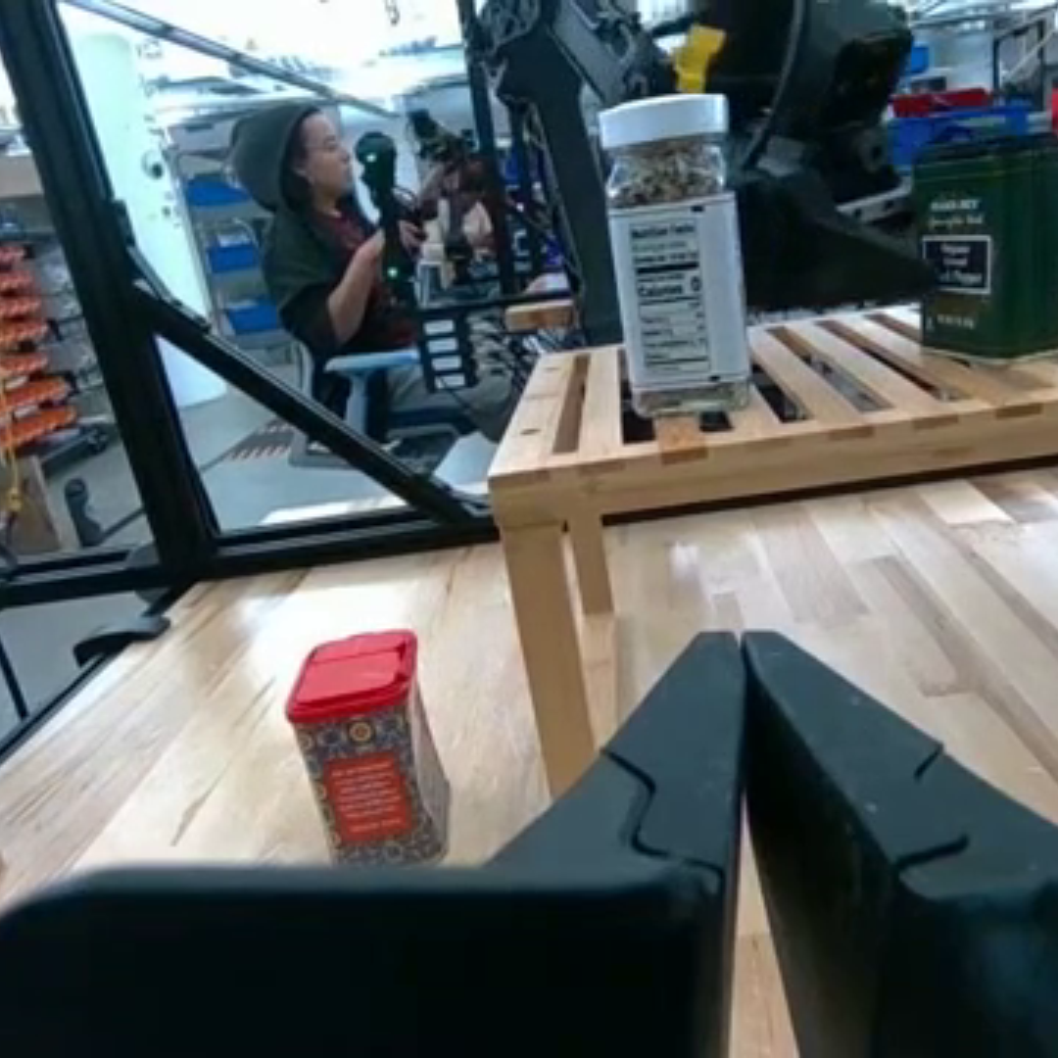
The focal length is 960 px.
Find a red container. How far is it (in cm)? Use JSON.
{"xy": [354, 703], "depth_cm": 36.5}
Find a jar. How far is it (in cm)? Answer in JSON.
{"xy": [662, 133], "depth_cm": 33.6}
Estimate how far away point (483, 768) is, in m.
0.453
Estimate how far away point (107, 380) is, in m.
0.715
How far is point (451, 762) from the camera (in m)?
0.463
